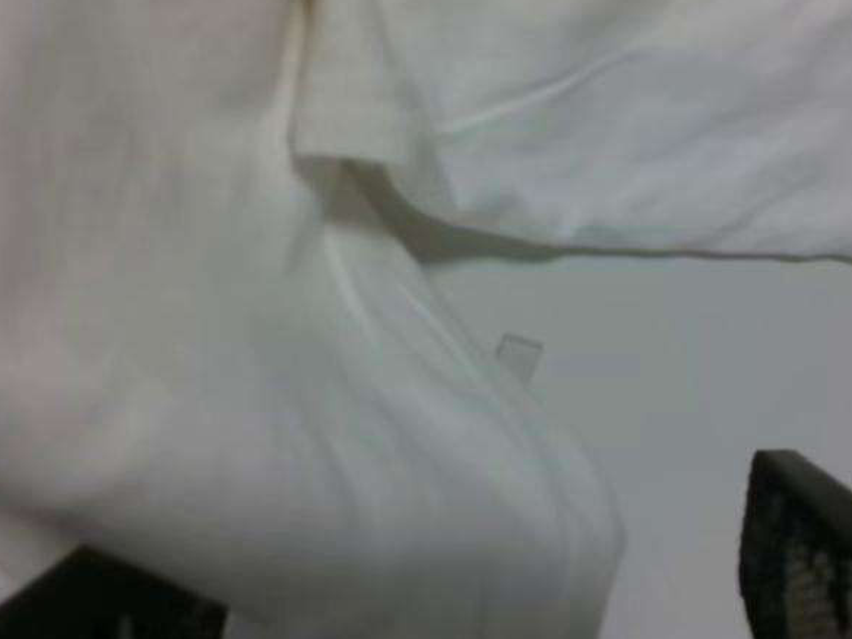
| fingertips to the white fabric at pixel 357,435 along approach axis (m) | 0.020 |
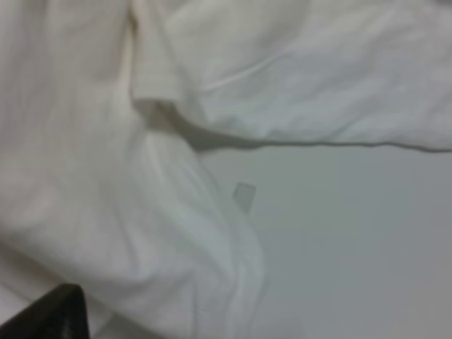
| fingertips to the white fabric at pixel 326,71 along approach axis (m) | 0.117 |
